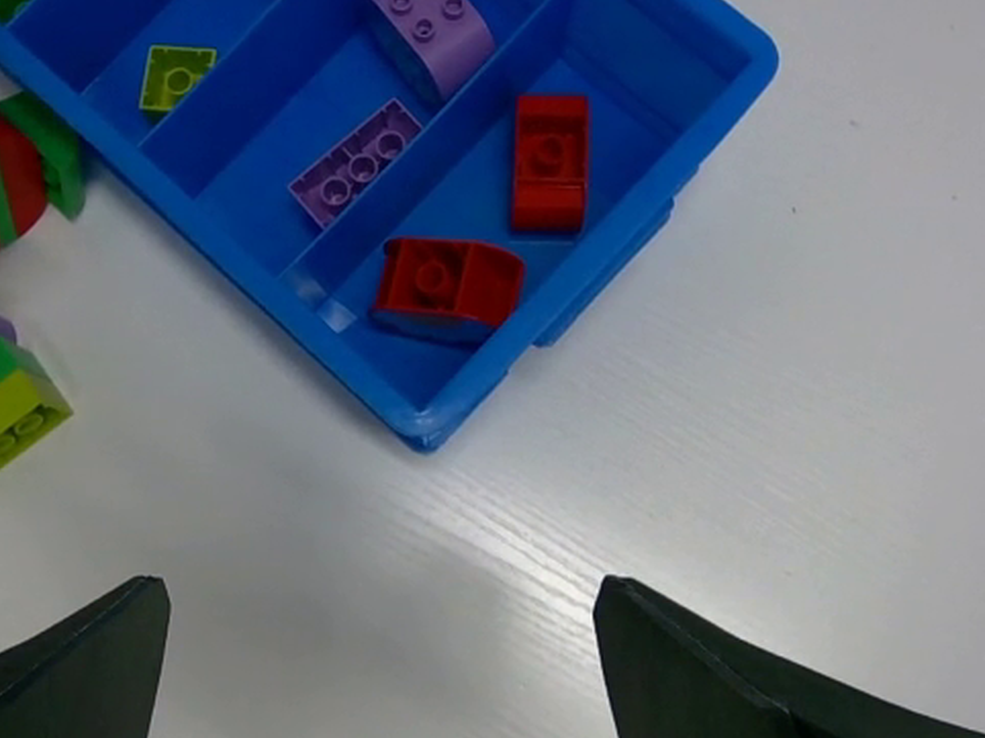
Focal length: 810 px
> Straight-line check: does the purple lego seen at (332, 182) lie more than 51 cm from the fingertips? (yes/no)
no
> Lateral avoidance of the blue tray seen at (669, 64): which direction should the gripper move?
left
> If the blue tray seen at (669, 64) marks the destination, how far should the purple brick seen at (436, 37) travel left/right, up/down and forward/back as the camera sees it? [centimetres] Positive means right and up and forward.
(+9.5, -1.8, -1.3)
